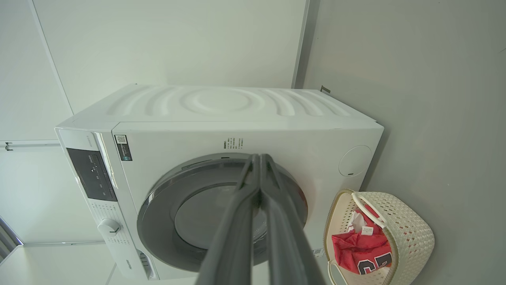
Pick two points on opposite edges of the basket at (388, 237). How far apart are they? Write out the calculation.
Physical size ≈ 26.6 cm
Edge pixels: (324, 237), (433, 237)
Size in pixels = 433 - 324 = 109 px
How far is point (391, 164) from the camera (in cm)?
53.3
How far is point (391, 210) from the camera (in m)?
0.45
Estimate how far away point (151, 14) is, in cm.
75.1
